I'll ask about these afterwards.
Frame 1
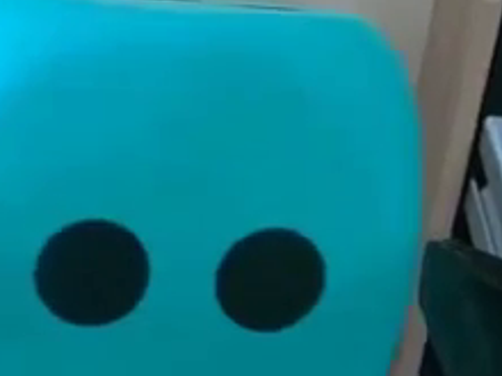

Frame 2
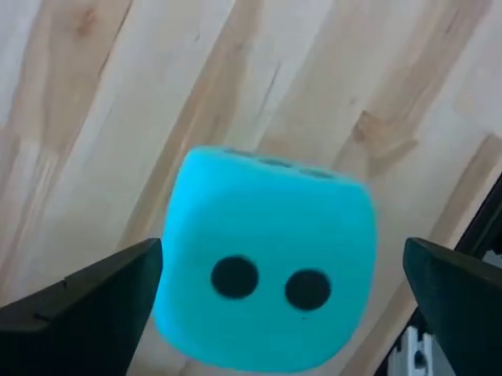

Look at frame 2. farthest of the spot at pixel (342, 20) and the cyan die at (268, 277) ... The spot at pixel (342, 20).
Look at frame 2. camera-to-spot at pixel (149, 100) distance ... 7.1 inches.
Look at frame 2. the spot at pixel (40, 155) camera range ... 7.1 inches.
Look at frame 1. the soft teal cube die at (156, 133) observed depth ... 3.9 inches.
